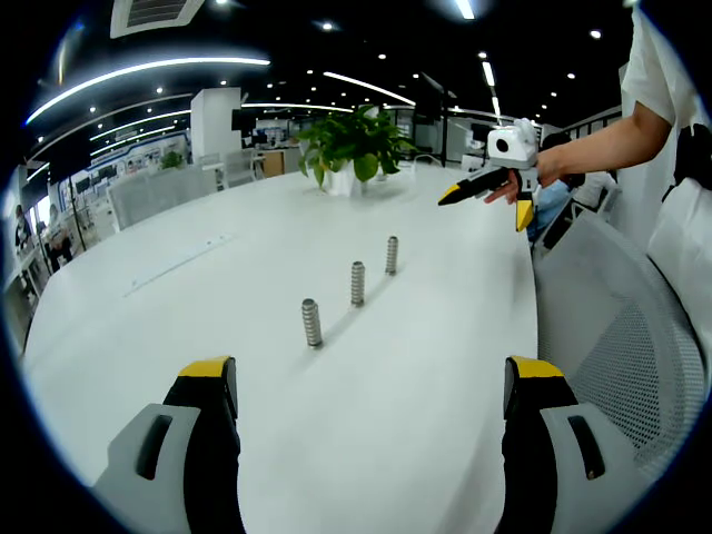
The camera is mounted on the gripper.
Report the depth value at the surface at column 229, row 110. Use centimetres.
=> The camera is 403.9 centimetres from the surface at column 229, row 110.
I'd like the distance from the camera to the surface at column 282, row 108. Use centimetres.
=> Estimated at 511.0 centimetres.
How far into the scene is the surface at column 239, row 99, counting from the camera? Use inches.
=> I'd estimate 162.2 inches.
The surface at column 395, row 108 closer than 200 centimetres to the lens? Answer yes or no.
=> no
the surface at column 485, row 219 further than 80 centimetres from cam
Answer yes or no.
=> no
